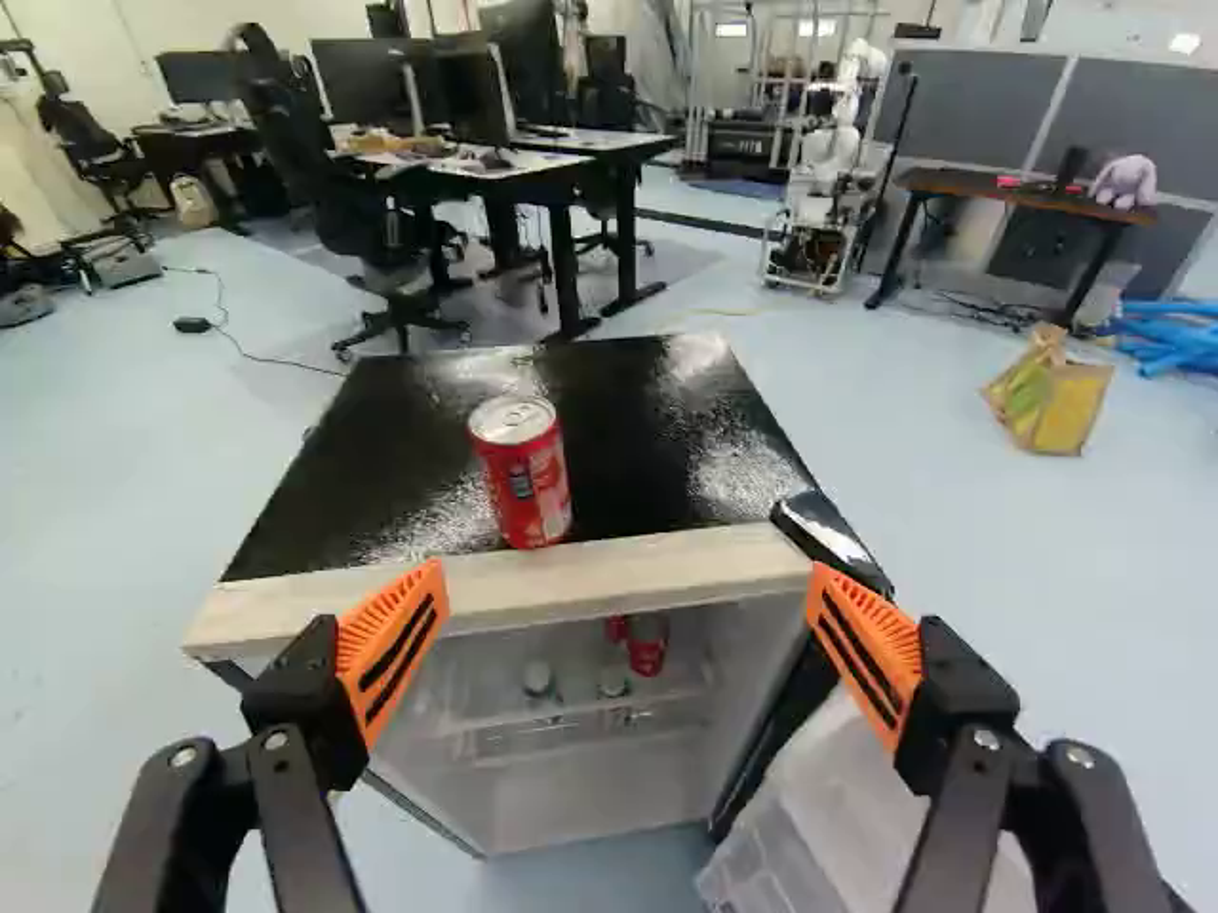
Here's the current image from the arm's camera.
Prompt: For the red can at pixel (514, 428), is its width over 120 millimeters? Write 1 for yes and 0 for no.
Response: 0

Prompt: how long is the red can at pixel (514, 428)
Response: around 110 millimeters

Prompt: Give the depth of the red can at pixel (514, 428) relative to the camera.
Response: around 285 millimeters

